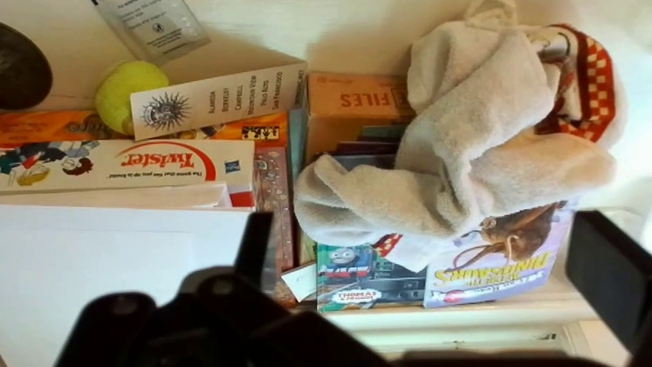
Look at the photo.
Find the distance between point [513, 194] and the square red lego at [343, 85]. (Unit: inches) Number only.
Not in view
